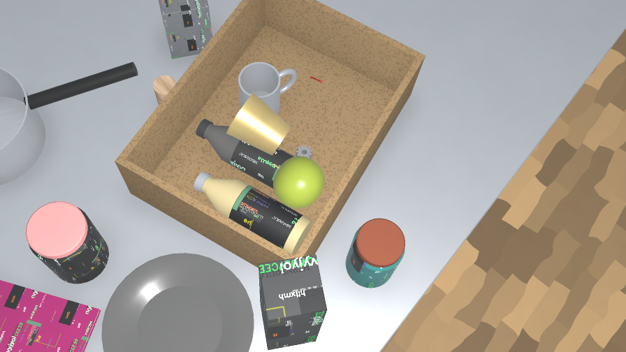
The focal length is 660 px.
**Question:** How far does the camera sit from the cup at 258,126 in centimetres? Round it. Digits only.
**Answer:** 97

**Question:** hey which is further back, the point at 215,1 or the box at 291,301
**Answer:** point at 215,1

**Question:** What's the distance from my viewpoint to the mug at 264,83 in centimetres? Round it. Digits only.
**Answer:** 111

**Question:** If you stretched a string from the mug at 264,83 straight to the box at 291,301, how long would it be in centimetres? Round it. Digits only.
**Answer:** 45

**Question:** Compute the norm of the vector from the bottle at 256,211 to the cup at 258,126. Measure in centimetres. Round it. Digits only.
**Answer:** 13

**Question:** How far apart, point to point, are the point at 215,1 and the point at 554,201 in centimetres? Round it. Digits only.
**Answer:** 129

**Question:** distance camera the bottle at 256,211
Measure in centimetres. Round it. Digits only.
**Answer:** 98

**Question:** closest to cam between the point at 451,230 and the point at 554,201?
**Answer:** point at 451,230

